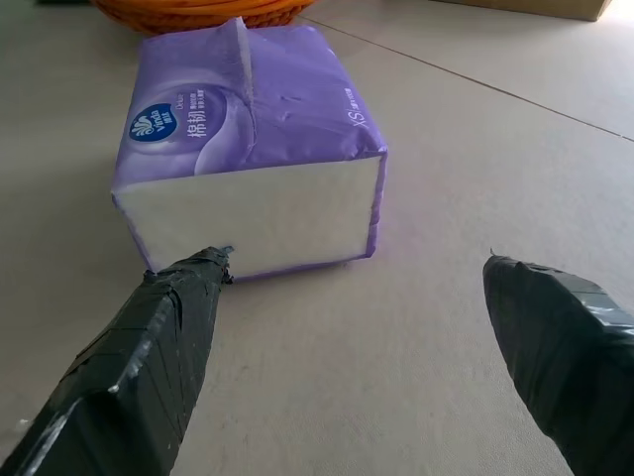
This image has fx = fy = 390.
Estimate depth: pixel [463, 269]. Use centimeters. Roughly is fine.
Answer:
17
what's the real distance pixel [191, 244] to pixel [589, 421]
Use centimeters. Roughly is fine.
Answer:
13
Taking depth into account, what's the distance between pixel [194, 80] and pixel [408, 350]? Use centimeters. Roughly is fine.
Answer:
14
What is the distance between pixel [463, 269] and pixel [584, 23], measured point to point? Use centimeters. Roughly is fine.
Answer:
30
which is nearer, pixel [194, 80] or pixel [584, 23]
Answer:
pixel [194, 80]
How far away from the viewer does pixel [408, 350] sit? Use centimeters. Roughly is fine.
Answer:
14
